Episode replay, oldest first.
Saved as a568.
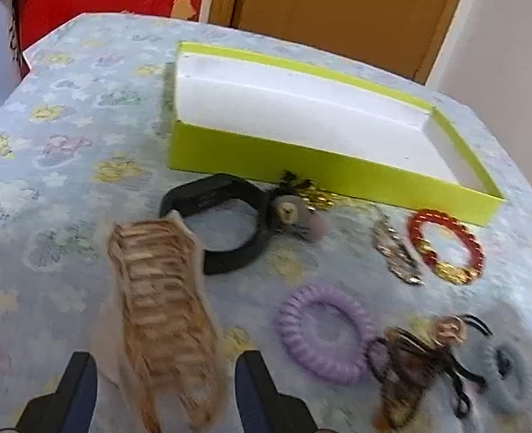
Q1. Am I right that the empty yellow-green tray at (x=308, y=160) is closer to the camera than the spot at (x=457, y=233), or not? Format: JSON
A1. {"answer": true}

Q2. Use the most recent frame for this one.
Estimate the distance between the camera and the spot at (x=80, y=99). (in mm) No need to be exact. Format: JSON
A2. {"answer_mm": 283}

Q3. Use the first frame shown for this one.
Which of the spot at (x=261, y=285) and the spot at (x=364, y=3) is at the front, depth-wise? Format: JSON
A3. {"answer": "spot at (x=261, y=285)"}

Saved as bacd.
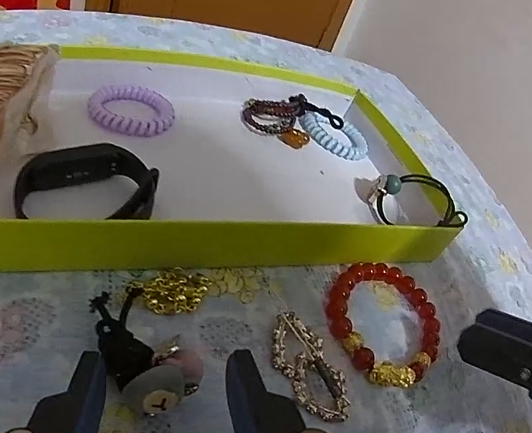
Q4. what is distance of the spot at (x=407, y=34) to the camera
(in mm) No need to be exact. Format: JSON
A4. {"answer_mm": 1257}

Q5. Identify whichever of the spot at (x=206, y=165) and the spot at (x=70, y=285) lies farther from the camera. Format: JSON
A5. {"answer": "spot at (x=206, y=165)"}

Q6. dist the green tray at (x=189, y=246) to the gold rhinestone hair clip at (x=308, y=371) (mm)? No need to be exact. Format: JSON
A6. {"answer_mm": 72}

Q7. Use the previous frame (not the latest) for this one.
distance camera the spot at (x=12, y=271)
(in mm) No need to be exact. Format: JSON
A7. {"answer_mm": 160}

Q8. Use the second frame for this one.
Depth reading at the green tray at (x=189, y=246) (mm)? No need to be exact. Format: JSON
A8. {"answer_mm": 159}

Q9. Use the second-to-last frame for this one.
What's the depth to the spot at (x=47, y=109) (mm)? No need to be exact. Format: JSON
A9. {"answer_mm": 262}

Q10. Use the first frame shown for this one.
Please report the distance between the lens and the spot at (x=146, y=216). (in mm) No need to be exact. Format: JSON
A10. {"answer_mm": 213}

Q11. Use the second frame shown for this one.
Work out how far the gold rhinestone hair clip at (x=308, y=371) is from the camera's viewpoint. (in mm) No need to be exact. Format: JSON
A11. {"answer_mm": 161}

